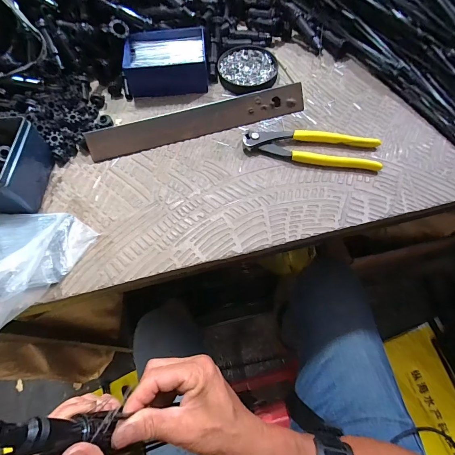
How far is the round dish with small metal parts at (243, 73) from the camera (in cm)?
43.7
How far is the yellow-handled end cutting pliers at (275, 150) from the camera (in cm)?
36.9
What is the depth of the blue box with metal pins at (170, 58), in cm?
42.8
